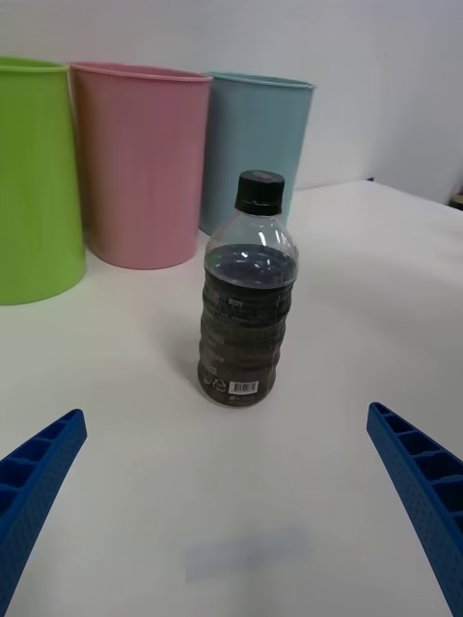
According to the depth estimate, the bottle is 0.26 m from the camera.
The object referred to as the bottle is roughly 0.18 m long.
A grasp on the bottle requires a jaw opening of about 0.06 m.
